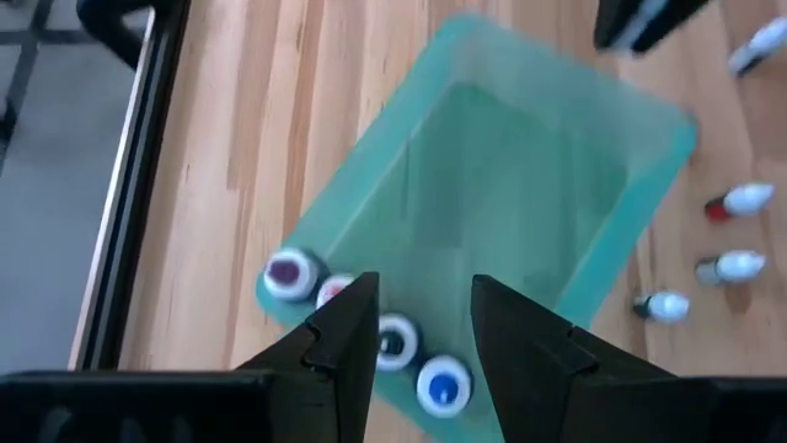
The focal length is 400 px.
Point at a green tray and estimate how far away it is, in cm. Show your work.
Pixel: (501, 180)
Endpoints: (366, 134), (599, 304)
Size in pixels = √((599 − 366)² + (304 − 134)²) = 288 px
Actual size ≈ 23.2 cm
Depth = focal length × actual size / size in pixels = 400 × 23.2 / 288 = 32.2 cm
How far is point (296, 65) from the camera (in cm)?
37.8
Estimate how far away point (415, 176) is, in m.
0.336
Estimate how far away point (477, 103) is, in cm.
34.6
